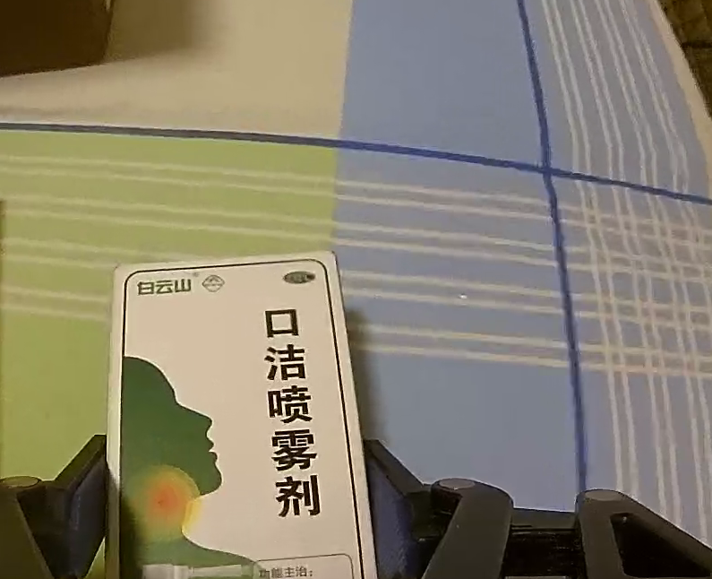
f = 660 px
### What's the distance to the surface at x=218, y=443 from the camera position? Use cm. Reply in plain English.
As far as I can tell, the surface at x=218, y=443 is 12.6 cm from the camera.

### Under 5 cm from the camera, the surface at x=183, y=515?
no

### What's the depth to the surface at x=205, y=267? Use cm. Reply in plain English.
The surface at x=205, y=267 sits 14.7 cm from the camera.

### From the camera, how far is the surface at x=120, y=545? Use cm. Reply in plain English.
The surface at x=120, y=545 sits 11.3 cm from the camera.

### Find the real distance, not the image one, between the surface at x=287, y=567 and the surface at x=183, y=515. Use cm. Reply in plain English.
The straight-line distance between the surface at x=287, y=567 and the surface at x=183, y=515 is 2.2 cm.

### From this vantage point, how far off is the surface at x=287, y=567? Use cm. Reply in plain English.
The distance between the lens and the surface at x=287, y=567 is 11.5 cm.

